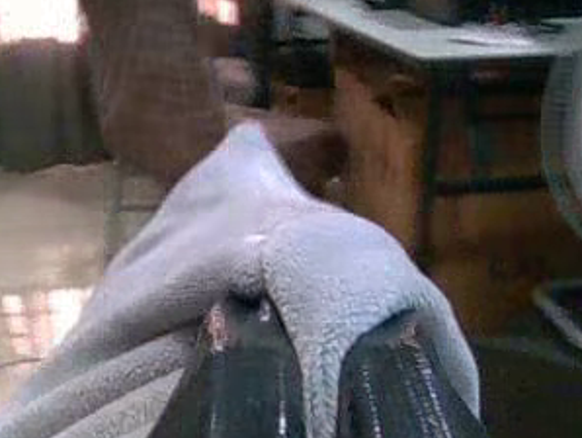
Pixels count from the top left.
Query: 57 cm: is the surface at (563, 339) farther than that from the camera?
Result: Yes.
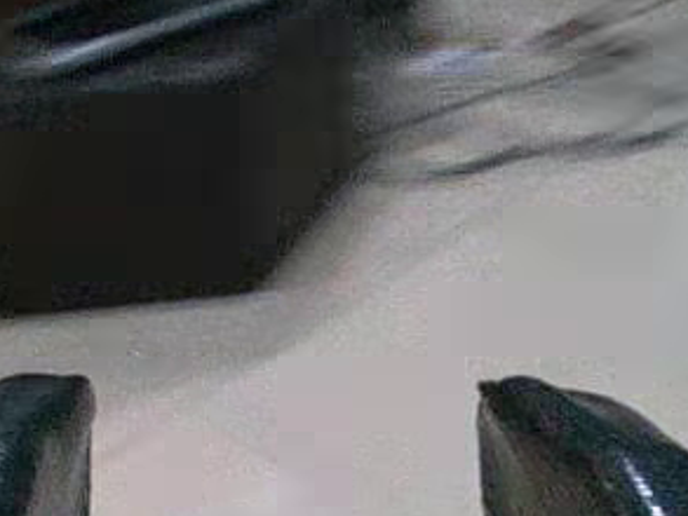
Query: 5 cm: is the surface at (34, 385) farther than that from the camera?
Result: Yes.
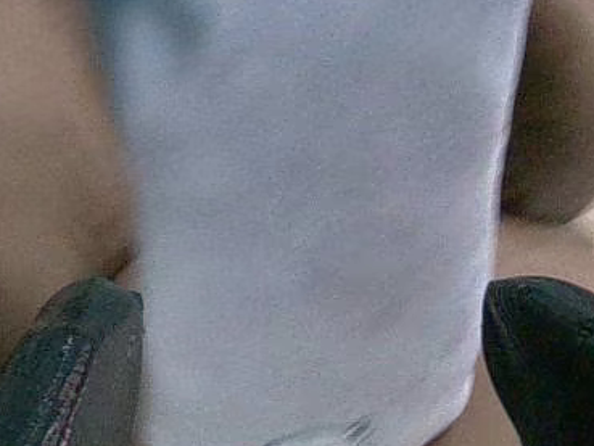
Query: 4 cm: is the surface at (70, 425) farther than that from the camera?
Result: Yes.
